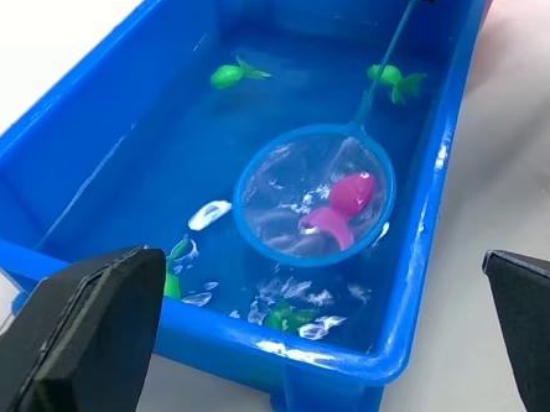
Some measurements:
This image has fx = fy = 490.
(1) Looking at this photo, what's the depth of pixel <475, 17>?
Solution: About 27.8 cm
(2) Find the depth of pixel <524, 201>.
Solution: About 28.5 cm
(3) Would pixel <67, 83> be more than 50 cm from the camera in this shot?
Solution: No
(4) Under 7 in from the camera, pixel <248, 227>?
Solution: No
